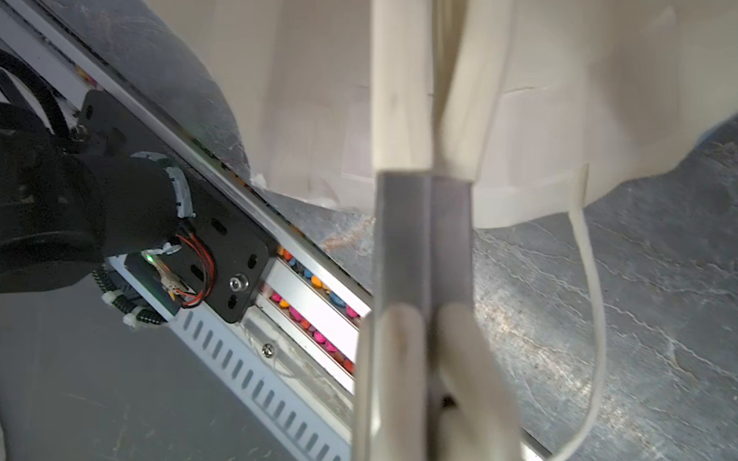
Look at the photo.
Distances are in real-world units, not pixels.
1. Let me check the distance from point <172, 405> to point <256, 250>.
16.4 cm
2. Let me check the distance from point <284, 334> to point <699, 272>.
25.6 cm
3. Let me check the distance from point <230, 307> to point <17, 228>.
13.4 cm
